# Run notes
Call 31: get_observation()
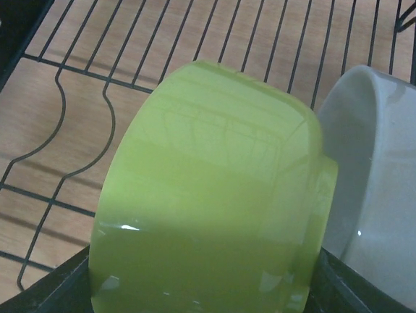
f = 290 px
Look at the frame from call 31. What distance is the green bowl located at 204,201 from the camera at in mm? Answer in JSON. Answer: {"estimate_mm": 69}
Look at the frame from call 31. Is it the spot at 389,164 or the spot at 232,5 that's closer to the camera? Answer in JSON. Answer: {"estimate": "spot at 389,164"}
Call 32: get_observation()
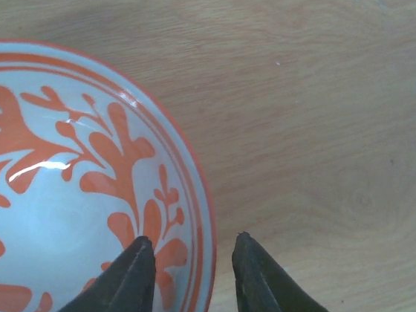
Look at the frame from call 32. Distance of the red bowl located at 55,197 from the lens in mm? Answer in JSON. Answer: {"estimate_mm": 123}
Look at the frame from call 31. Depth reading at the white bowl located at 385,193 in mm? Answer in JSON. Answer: {"estimate_mm": 84}
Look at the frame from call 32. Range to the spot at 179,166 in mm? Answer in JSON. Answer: {"estimate_mm": 96}
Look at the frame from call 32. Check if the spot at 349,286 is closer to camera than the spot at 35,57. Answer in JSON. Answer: {"estimate": false}
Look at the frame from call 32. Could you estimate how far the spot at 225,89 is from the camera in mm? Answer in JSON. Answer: {"estimate_mm": 145}
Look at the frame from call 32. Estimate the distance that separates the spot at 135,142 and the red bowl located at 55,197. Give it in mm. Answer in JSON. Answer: {"estimate_mm": 49}
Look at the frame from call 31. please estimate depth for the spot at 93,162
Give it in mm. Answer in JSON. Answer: {"estimate_mm": 204}
